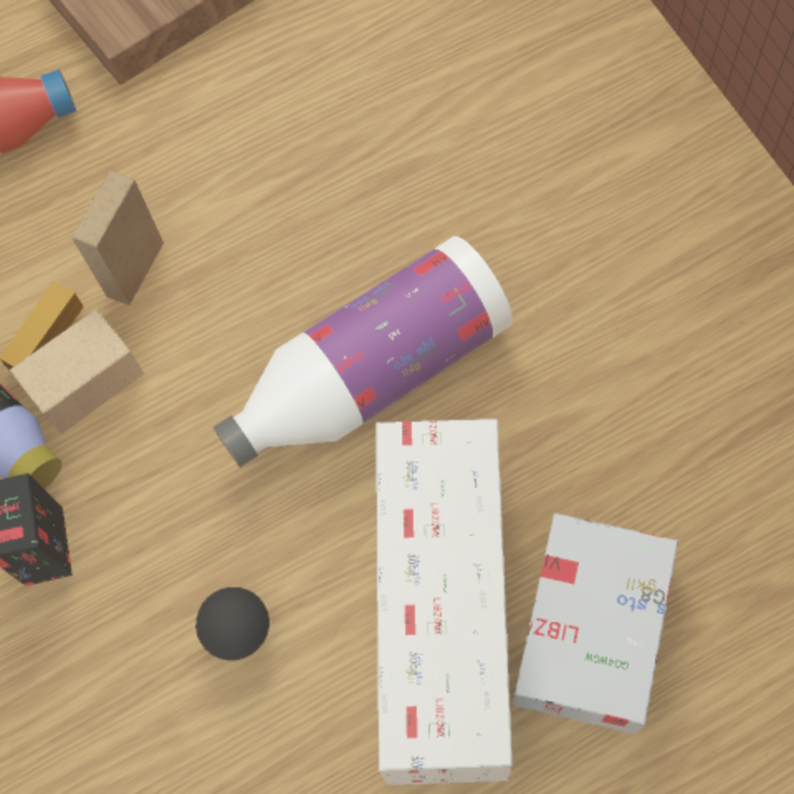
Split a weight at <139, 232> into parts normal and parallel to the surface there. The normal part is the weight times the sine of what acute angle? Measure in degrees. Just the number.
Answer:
0
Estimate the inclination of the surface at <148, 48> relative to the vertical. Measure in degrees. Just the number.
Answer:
0
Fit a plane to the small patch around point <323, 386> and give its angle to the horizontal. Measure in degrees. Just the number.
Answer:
23
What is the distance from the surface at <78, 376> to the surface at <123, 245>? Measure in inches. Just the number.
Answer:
3.4
